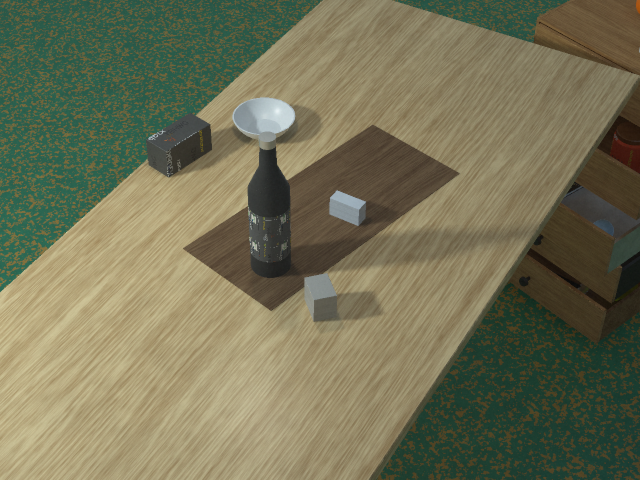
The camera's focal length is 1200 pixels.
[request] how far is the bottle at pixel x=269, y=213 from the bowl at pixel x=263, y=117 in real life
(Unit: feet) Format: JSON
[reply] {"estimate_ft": 1.7}
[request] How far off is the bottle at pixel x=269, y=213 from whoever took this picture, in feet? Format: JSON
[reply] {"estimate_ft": 7.0}
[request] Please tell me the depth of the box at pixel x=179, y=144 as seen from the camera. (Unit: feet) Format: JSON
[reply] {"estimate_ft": 8.0}
